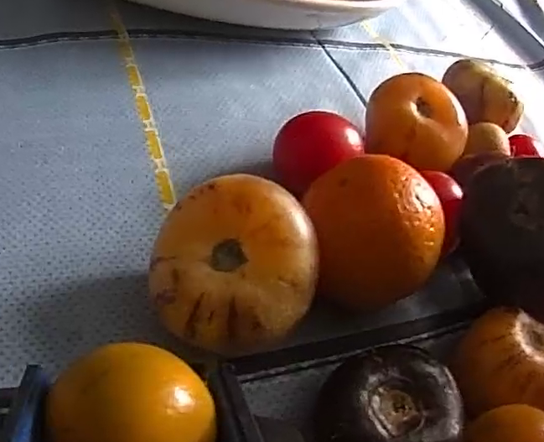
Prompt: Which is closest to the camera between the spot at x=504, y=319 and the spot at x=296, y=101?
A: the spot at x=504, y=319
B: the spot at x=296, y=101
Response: A

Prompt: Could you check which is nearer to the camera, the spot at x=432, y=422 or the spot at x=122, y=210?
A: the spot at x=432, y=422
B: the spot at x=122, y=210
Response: A

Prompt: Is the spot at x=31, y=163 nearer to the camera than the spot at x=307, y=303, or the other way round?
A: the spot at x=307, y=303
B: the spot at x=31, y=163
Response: A

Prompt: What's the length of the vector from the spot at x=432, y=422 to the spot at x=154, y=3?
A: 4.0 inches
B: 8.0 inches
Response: B

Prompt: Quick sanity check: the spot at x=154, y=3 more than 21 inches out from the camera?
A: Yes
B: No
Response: B

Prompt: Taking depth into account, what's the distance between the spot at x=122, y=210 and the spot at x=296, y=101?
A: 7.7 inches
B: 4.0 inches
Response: B

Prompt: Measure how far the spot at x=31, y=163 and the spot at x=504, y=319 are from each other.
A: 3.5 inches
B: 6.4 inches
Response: B

